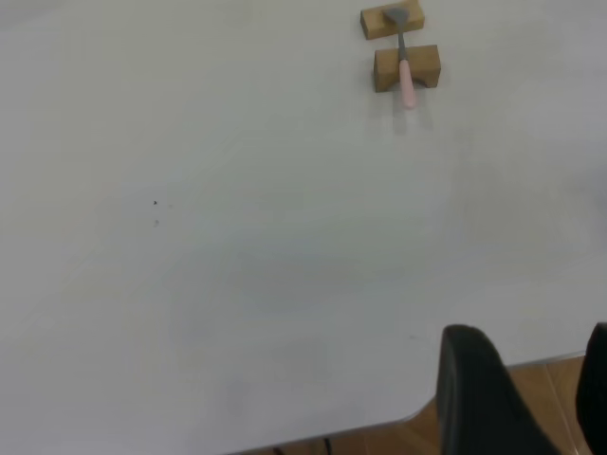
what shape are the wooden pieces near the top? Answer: Rectangular blocks
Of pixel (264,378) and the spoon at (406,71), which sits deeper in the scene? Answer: The spoon at (406,71).
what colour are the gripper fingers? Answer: The gripper fingers are black.
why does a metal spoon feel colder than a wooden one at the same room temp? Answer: Metal conducts heat away from your hand faster than wood does.
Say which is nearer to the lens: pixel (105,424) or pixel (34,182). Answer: Pixel (105,424).
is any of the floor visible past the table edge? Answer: Yes, some floor shows along the bottom of the photo.
